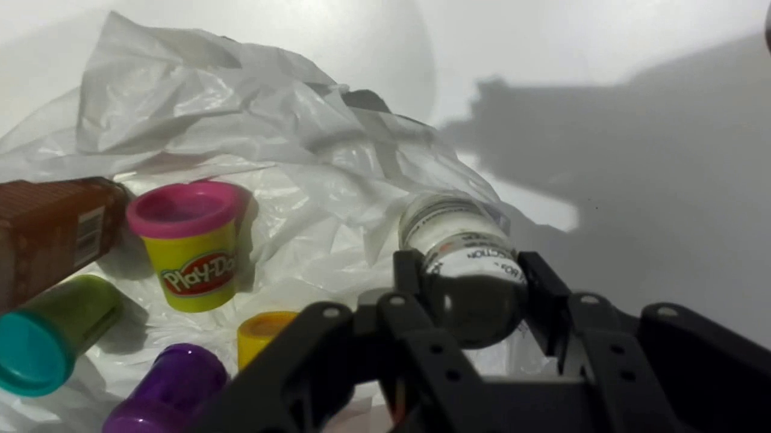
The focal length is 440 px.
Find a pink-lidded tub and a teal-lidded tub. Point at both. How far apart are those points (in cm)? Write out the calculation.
Pink-lidded tub: at (187, 246), depth: about 20.6 cm
Teal-lidded tub: at (49, 342), depth: about 22.0 cm
Difference across the image: about 9.0 cm
Depth difference = 22.0 - 20.6 = 1.4 cm
Distance = sqrt(difference across the image^2 + depth difference^2) = sqrt(9.0^2 + 1.4^2) = 9.1 cm
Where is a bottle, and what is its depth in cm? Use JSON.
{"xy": [473, 258], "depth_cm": 15.2}
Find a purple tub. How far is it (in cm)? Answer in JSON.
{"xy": [172, 390], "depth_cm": 25.0}
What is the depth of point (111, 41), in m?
0.21
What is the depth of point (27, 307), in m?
0.22
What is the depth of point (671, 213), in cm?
22.3
